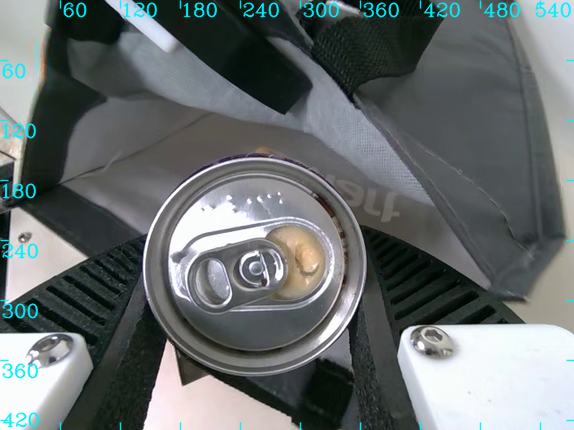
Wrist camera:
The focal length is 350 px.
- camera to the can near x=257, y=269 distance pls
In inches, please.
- 3.4in
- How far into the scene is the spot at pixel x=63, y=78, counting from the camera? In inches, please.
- 6.6in
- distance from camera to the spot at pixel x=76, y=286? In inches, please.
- 3.4in
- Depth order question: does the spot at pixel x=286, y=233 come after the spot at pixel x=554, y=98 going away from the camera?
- no
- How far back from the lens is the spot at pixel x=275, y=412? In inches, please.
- 10.8in
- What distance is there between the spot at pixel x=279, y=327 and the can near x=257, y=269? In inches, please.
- 0.6in
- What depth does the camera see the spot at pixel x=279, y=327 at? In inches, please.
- 3.5in
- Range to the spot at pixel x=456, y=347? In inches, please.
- 2.5in
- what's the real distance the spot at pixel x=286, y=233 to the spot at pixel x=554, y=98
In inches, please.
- 15.5in
